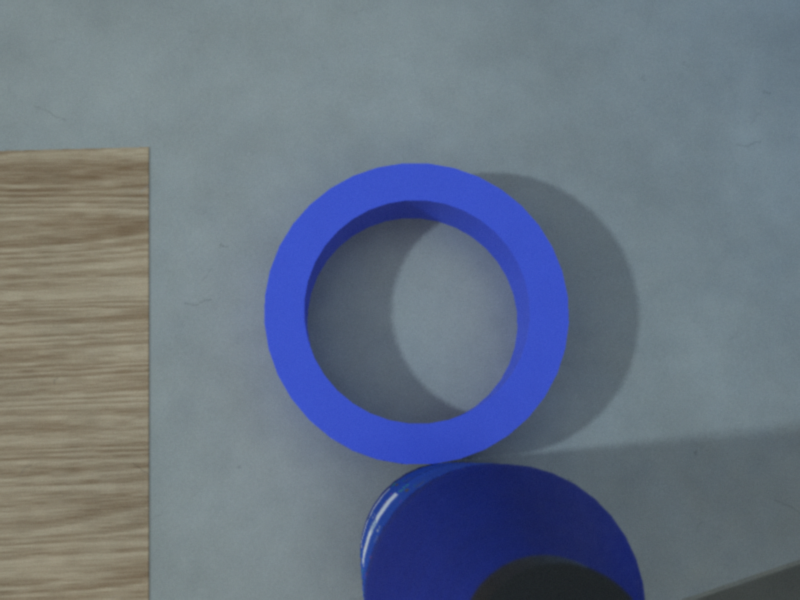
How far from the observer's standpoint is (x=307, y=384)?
301mm

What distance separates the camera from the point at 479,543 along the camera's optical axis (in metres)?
0.176

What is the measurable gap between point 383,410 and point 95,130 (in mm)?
147

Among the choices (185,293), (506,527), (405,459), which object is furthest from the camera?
(185,293)

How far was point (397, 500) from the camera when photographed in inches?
9.19

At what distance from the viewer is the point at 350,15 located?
0.350 metres

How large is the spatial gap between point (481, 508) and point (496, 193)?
153 millimetres

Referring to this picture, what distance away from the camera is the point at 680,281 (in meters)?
0.339

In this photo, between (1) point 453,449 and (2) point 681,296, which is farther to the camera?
(2) point 681,296

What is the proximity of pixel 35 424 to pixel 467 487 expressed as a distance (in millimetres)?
186

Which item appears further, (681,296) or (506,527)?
(681,296)

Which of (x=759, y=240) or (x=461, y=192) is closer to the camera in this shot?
(x=461, y=192)

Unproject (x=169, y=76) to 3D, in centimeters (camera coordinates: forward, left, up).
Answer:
(34.2, 8.6, 8.3)

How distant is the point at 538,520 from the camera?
0.594 ft

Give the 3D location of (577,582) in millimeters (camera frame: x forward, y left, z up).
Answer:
(148, -29, -46)

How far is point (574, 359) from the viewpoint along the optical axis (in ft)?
1.089

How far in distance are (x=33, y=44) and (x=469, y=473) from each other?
24.6cm

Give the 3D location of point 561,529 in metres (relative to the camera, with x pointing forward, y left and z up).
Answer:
(0.180, -0.032, -0.045)

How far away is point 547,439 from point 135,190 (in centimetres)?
17.4

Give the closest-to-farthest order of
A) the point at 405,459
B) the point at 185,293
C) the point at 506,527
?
the point at 506,527 → the point at 405,459 → the point at 185,293

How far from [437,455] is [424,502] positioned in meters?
0.103

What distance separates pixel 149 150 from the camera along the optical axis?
0.337 meters

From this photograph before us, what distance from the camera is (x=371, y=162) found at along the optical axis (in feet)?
1.117
